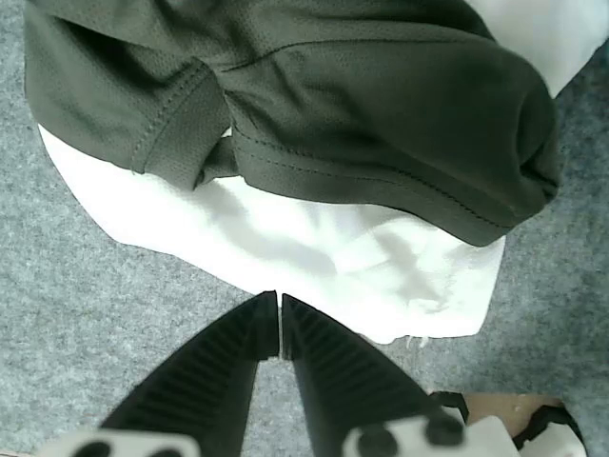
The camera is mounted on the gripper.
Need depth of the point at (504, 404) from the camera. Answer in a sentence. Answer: In this image, the depth of the point at (504, 404) is roughly 22.1 cm.
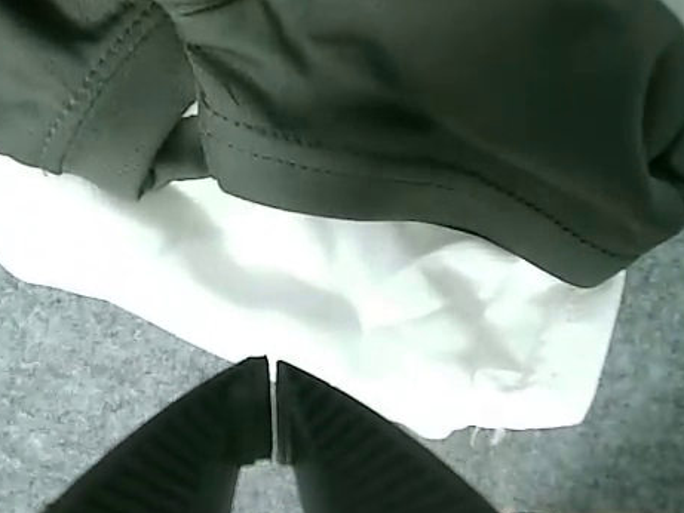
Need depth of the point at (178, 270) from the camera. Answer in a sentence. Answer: In this image, the depth of the point at (178, 270) is roughly 15.5 cm.
